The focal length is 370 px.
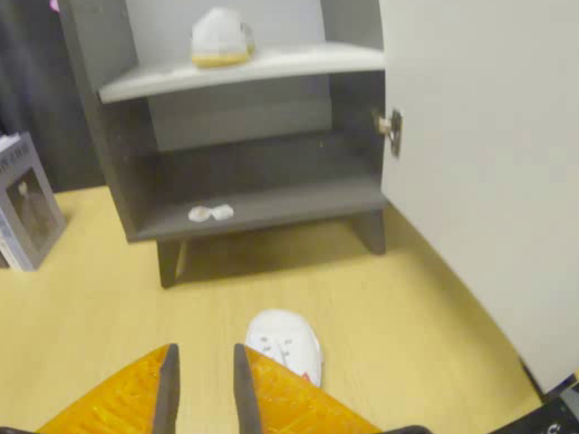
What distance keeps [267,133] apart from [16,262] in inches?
22.56

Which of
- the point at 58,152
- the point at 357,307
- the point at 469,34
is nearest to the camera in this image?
the point at 469,34

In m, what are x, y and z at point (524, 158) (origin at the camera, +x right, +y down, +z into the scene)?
(0.183, -0.047, 0.235)

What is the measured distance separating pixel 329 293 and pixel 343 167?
0.220 m

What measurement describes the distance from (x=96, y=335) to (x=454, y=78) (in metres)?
0.556

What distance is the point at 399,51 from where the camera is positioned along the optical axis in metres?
0.359

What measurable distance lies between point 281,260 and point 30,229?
1.500 feet

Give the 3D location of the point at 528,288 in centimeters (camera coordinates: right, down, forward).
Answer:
(19.9, 6.6, 24.8)

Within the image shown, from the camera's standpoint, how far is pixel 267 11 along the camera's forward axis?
21.66 inches

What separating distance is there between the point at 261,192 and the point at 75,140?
1.861 ft

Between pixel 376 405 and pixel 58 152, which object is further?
pixel 58 152

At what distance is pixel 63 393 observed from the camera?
34.6cm

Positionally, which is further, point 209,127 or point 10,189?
point 209,127

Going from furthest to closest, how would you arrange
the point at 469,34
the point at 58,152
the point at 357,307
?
the point at 58,152 → the point at 357,307 → the point at 469,34

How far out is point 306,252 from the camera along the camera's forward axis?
57.3 cm

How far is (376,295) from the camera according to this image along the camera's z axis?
0.485 meters

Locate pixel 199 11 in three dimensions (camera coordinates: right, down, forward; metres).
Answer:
(-0.139, -0.409, 0.526)

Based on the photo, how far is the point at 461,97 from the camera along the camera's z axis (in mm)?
289

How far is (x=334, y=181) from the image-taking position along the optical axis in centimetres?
52.9

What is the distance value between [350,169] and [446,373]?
362mm

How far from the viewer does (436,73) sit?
31.0cm

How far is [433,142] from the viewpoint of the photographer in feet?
1.164
